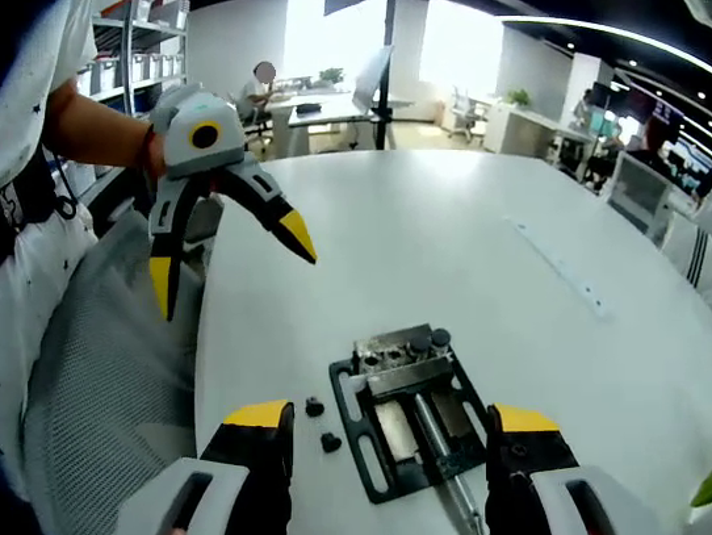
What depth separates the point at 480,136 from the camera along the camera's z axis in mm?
3661

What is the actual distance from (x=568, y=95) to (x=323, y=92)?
4.288 metres

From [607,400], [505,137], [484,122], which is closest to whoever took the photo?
[607,400]

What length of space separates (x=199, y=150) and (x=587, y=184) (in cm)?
380.2

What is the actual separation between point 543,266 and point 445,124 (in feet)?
14.293

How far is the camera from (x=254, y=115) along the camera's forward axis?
2.930 m

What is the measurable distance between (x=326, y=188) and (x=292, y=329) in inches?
14.86

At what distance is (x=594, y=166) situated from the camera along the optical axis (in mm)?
2360

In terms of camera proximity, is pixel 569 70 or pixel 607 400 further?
pixel 569 70

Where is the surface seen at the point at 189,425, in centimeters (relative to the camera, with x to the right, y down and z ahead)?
(-19.7, 17.8, 24.3)

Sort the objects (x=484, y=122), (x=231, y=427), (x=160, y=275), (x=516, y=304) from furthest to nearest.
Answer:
(x=484, y=122)
(x=516, y=304)
(x=160, y=275)
(x=231, y=427)

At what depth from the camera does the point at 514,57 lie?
3236mm

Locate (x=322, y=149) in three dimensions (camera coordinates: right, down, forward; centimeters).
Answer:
(-41.7, -139.4, 308.6)

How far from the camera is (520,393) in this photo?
250mm

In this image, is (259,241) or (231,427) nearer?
(231,427)

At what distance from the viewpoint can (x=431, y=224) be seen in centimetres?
50.6

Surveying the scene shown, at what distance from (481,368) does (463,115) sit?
13.828 feet

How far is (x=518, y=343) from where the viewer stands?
302 mm

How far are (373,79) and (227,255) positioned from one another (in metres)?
0.760

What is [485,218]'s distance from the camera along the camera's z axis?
530 mm

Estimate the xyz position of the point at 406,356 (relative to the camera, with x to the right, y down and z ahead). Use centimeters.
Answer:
(4.6, 8.2, 24.4)

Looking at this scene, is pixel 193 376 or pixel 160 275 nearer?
pixel 160 275

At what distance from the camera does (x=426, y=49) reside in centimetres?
332.5
